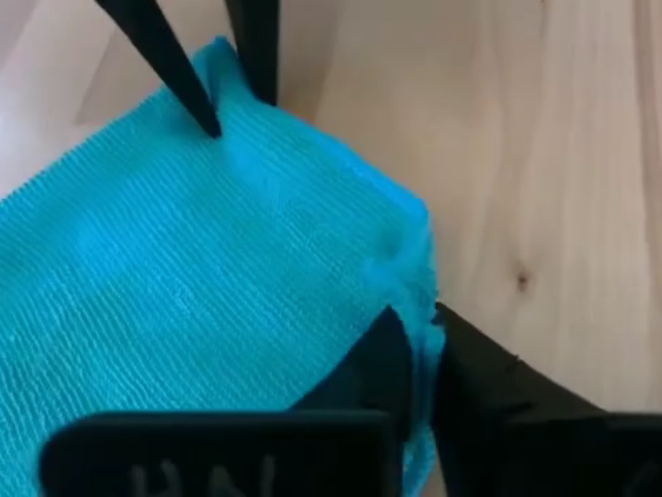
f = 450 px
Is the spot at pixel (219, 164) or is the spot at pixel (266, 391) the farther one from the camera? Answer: the spot at pixel (219, 164)
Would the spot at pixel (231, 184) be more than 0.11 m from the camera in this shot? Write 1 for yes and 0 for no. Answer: 1
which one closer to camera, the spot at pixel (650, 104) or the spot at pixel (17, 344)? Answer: the spot at pixel (650, 104)
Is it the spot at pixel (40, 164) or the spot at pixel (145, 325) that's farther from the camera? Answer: the spot at pixel (40, 164)
